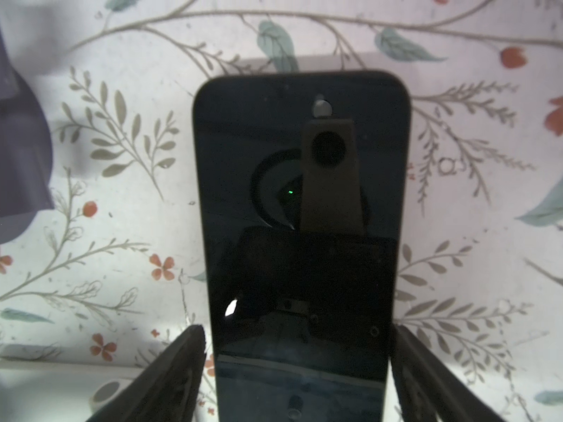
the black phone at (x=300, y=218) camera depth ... 8.3 cm
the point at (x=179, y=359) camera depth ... 8.1 cm
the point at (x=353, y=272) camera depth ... 8.3 cm
